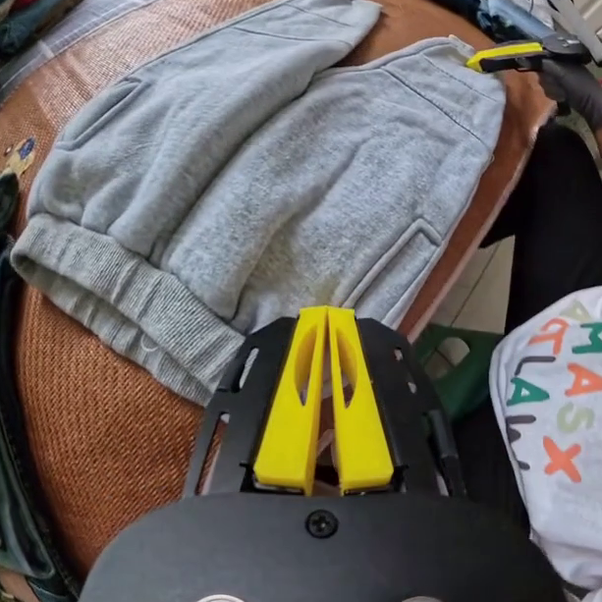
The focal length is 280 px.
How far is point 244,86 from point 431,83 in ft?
1.009

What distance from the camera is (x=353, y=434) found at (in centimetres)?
7.0

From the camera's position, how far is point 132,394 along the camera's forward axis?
22.7 cm

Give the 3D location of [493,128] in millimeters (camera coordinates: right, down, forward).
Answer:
(320, -301, 345)

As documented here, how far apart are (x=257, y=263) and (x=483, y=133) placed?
417mm

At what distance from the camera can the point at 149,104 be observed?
26.0 centimetres

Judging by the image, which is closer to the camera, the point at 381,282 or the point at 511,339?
the point at 381,282

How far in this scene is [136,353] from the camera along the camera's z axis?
230 millimetres

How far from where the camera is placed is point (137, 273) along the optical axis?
0.726 feet

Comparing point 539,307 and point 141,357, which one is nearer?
point 141,357

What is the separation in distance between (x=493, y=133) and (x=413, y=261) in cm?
32.4

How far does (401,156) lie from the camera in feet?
0.954

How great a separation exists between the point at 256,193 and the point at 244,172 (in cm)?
2.9

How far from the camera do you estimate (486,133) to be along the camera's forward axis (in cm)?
33.7

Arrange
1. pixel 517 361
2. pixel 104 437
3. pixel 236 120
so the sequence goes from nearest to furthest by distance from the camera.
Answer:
pixel 104 437
pixel 236 120
pixel 517 361

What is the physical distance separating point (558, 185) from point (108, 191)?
2.496 ft

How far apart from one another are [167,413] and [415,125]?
1.491 feet

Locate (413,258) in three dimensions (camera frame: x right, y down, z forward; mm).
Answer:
(117, -45, 270)

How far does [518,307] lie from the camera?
0.504m

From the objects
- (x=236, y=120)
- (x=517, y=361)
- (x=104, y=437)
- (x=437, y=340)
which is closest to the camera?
(x=104, y=437)

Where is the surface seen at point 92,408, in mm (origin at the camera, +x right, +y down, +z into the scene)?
(-208, 102, 217)

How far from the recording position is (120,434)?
0.217m
